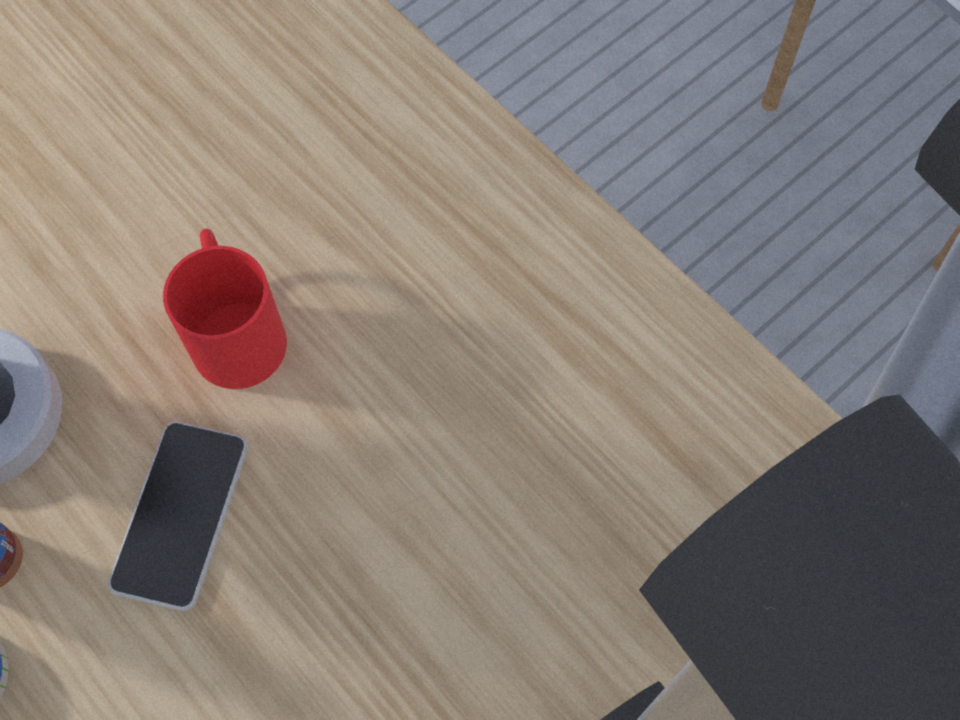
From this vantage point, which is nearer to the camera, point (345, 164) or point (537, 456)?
point (537, 456)

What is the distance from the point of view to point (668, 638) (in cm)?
91.9

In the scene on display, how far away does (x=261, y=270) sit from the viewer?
0.937 m

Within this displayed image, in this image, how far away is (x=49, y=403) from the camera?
965mm

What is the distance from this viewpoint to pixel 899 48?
2.064 meters

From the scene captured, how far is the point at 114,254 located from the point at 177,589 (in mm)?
302

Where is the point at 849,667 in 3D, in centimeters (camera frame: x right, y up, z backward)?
(9.8, -8.2, -32.9)

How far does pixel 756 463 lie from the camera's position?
3.194 ft

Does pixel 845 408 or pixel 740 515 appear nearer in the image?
pixel 740 515

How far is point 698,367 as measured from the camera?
100.7 cm

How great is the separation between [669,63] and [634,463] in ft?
4.061

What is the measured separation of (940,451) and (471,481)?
0.625 meters

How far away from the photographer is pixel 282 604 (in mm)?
931

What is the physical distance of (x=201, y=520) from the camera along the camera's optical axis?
0.950 m

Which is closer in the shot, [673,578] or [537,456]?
[673,578]

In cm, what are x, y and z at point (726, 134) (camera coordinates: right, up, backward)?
(39.7, 36.3, -199.7)

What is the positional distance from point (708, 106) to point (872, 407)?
5.691 feet
